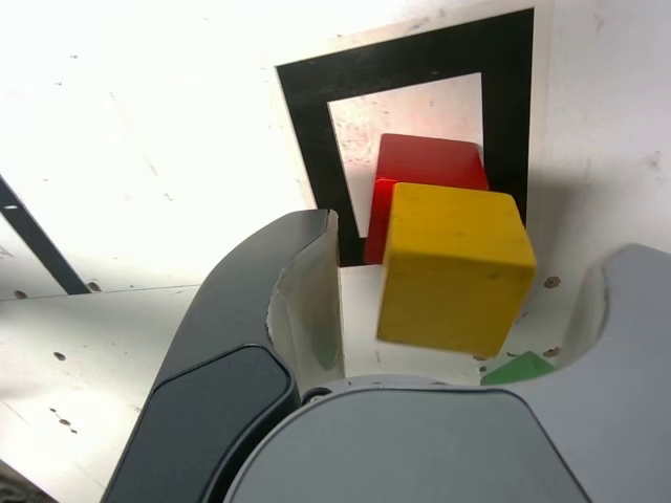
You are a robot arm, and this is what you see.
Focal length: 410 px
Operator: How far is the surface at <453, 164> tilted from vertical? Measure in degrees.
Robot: roughly 2°
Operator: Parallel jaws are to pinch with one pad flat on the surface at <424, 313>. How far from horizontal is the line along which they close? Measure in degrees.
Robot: roughly 87°
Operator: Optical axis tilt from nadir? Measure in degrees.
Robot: roughly 38°
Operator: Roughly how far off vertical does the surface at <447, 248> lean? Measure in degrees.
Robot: roughly 5°
